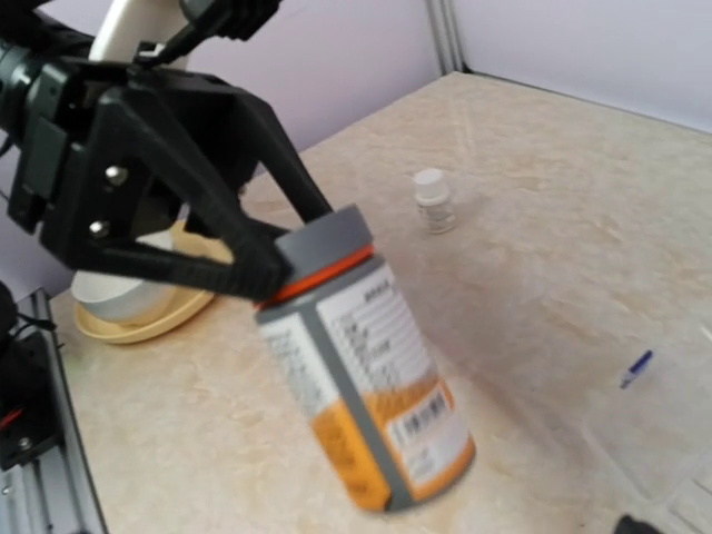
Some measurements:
Which is further into the scene, the spot at pixel (565, 40) or the spot at pixel (289, 339)? Answer: The spot at pixel (565, 40) is further.
Find how much deeper the spot at pixel (36, 320) is than the spot at pixel (386, 392) in this image. Answer: 417 mm.
Please tell me whether the spot at pixel (522, 276) or the spot at pixel (131, 258) is farther from the camera. Answer: That would be the spot at pixel (522, 276).
